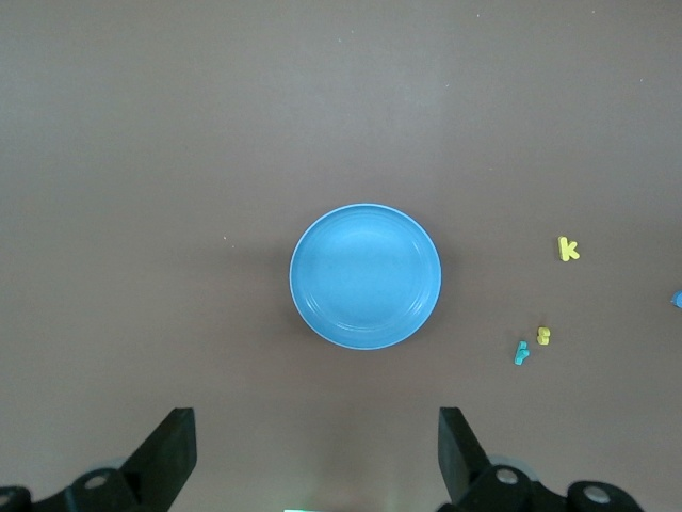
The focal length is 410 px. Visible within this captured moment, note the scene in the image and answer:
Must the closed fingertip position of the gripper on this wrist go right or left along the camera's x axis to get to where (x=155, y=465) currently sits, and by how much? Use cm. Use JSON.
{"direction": "left", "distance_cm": 4.4}

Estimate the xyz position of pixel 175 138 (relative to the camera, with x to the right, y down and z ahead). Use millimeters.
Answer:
(-216, -157, 526)

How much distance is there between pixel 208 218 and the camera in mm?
549

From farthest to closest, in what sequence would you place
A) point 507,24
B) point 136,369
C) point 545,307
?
point 136,369, point 545,307, point 507,24

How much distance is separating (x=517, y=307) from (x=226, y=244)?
40.7 centimetres

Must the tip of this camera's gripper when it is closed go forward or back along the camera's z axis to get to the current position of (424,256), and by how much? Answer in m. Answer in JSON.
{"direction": "forward", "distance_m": 0.377}

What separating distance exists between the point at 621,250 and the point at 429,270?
0.258 metres

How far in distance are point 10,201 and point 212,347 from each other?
0.334m

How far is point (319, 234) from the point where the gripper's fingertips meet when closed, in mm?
388

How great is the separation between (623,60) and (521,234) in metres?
0.234

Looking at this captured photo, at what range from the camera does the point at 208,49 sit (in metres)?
0.500

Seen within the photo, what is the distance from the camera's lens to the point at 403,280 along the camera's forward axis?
0.557m

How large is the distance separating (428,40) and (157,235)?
0.428 meters

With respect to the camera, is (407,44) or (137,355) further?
(137,355)

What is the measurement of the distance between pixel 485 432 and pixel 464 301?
21.1cm

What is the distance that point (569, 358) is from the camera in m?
0.583

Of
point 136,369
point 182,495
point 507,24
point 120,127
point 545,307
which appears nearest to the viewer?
point 507,24

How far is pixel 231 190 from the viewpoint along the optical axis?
540 millimetres

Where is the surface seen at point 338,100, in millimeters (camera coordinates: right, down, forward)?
(-7, -198, 510)

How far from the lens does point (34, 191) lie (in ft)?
1.796

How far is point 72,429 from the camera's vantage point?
2.075 feet

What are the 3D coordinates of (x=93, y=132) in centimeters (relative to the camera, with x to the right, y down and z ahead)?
(-32.4, -16.5, 52.7)

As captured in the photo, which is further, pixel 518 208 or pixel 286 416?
pixel 286 416

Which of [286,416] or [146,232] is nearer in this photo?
[146,232]

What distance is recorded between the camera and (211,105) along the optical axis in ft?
1.690

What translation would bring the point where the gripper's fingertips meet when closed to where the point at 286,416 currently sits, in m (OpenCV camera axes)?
(-0.077, 0.171, 0.452)

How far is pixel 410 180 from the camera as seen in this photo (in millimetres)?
531
